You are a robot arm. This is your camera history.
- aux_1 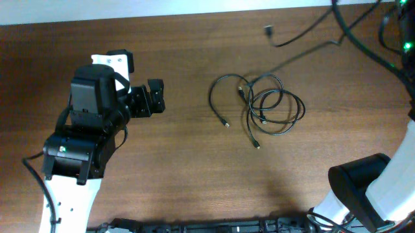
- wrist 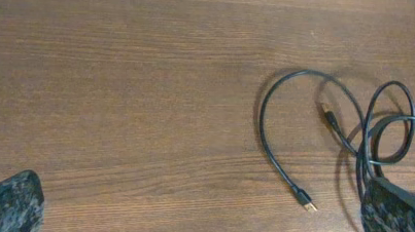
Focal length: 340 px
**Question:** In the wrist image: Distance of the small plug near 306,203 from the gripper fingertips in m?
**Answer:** 0.370

